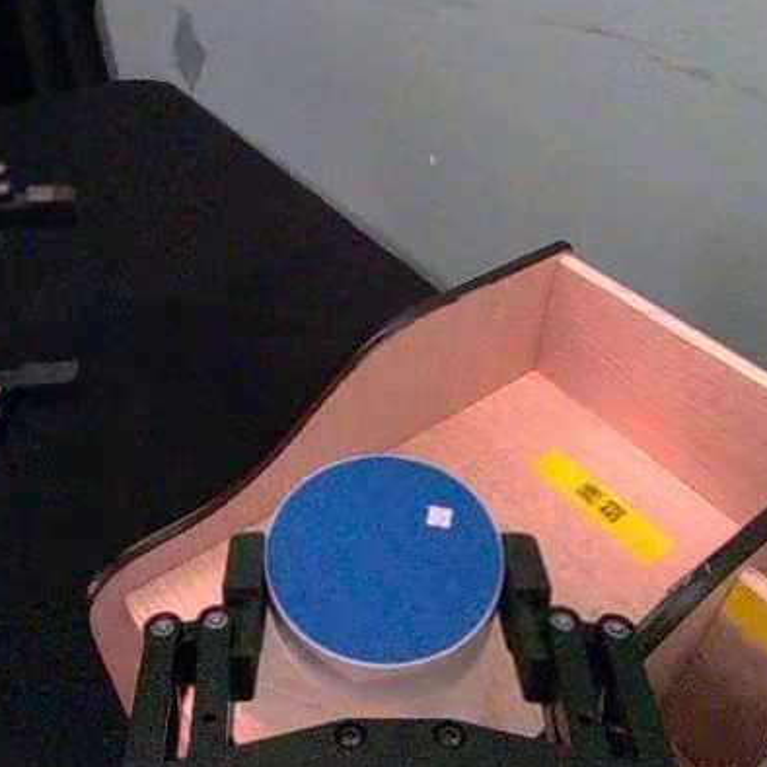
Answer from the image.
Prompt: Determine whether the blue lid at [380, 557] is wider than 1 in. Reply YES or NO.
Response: YES.

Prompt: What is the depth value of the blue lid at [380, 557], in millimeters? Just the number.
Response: 149

